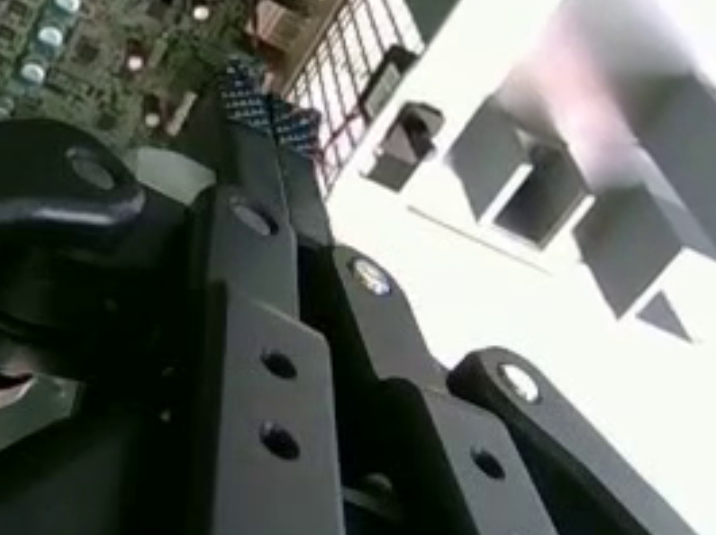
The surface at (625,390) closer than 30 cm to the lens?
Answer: no
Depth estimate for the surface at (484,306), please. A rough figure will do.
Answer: 46 cm
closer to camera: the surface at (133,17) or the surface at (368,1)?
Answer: the surface at (368,1)
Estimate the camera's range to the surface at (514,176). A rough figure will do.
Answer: 37 cm
